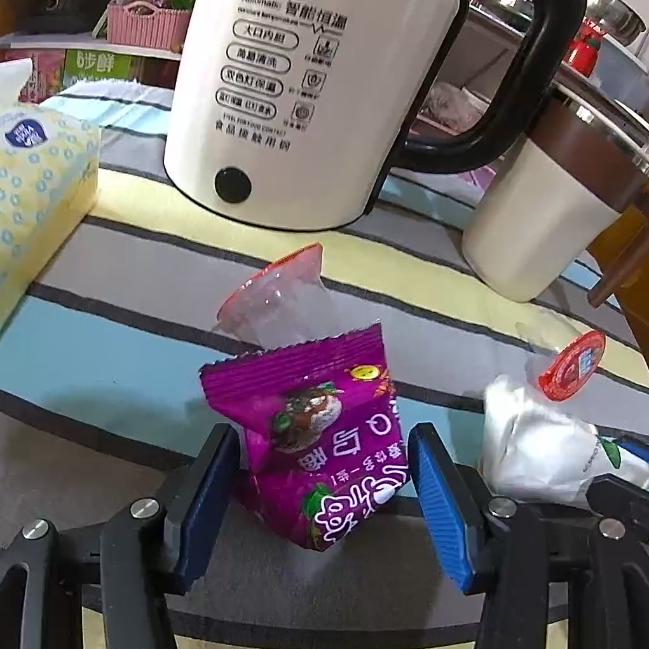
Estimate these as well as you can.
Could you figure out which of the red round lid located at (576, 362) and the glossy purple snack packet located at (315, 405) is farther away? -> The red round lid.
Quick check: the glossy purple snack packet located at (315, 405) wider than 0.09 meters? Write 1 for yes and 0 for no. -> 0
